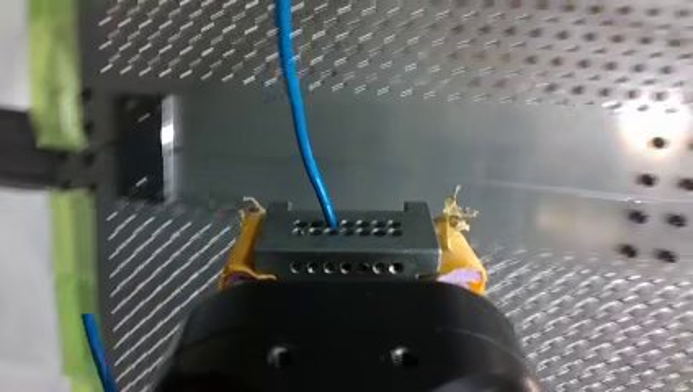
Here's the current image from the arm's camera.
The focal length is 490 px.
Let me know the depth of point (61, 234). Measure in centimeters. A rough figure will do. 51 centimeters from the camera.
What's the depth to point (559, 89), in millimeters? Close to 385 millimeters.
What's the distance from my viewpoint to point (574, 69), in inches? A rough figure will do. 15 inches, roughly.
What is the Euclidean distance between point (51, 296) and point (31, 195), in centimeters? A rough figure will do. They're about 11 centimeters apart.
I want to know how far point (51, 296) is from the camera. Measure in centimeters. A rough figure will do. Somewhere near 53 centimeters.
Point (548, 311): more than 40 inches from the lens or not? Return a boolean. false
